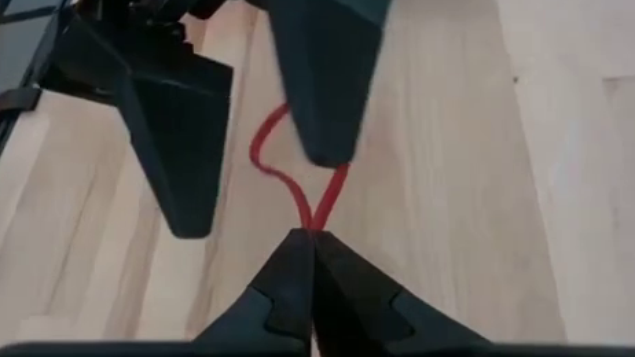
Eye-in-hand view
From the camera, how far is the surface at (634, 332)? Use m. ~0.218 meters.
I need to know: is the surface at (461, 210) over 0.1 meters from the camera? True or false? True.
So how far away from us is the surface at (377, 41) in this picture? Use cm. ~10.5 centimeters.
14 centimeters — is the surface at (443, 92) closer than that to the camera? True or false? False.
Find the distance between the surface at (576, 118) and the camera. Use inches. ~10.8 inches.
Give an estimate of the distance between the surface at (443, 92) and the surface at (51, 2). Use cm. ~229.3 centimeters.
